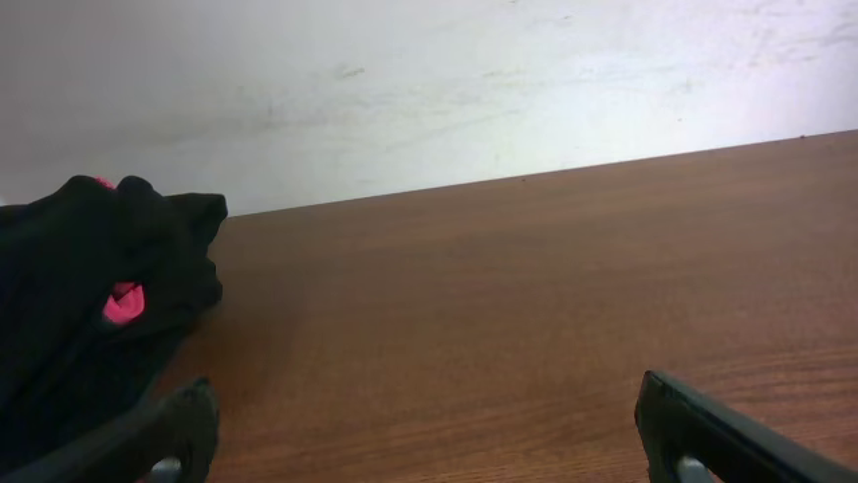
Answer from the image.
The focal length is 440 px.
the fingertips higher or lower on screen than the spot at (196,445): Higher.
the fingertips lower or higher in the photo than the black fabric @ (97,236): Lower.
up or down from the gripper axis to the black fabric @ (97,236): Down.
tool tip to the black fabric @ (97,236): 0.279 meters.
